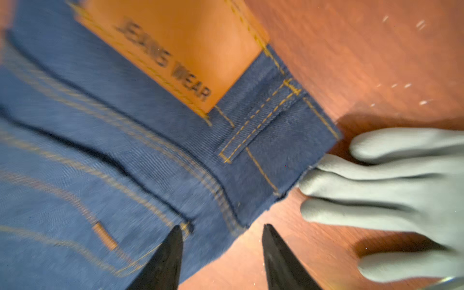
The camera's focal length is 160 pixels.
Which side of the denim at x=112, y=157 needs a block so the grey glove at x=408, y=190 can't slide sideways into it, left or right, from the camera's view?
Answer:
right
Someone directly behind the camera, looking where it looks, wants to face the denim at x=112, y=157. Should they turn left or right?
Answer:
left
If the camera panned left, would the grey glove at x=408, y=190's distance from the centre of the view grow?
Answer:
yes
